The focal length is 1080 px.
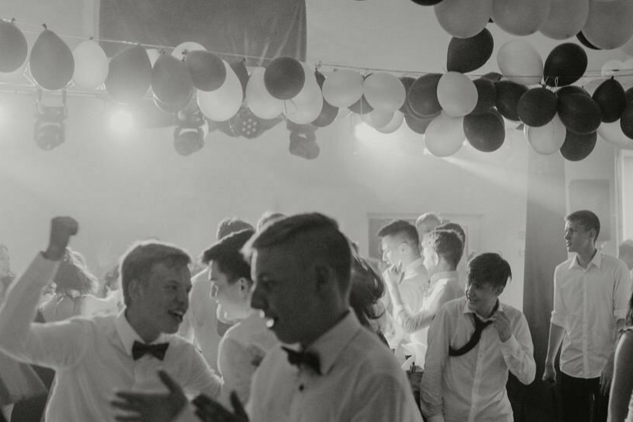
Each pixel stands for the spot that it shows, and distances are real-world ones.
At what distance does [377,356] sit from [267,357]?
43 cm

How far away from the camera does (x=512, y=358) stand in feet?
16.9

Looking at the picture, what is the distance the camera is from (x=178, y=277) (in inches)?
131

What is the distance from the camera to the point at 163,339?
3413mm

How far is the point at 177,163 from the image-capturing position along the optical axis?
1016 centimetres

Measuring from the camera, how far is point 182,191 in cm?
1016

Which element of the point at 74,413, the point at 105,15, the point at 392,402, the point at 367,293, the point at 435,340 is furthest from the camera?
the point at 105,15

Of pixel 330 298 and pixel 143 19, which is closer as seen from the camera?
pixel 330 298

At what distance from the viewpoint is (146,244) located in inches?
134

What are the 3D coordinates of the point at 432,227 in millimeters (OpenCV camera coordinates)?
(969, 138, 9016)

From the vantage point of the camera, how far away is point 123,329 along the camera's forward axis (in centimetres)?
338

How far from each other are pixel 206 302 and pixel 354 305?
2.85 meters

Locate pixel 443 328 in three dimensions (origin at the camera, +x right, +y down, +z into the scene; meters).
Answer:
(0.60, 0.55, 5.13)

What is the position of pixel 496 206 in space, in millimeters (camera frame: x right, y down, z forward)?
(1945, -53, 11641)

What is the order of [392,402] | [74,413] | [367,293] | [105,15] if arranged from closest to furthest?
[392,402], [74,413], [367,293], [105,15]

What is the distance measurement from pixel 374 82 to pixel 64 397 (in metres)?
4.33

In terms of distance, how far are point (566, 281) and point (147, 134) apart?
429 centimetres

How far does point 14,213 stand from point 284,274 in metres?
7.54

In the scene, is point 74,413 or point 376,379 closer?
point 376,379

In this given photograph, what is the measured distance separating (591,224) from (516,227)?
4.87 m

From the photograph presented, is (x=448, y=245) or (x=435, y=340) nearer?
(x=435, y=340)

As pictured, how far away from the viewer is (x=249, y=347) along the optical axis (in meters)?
3.67

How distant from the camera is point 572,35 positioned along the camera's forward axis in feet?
17.3
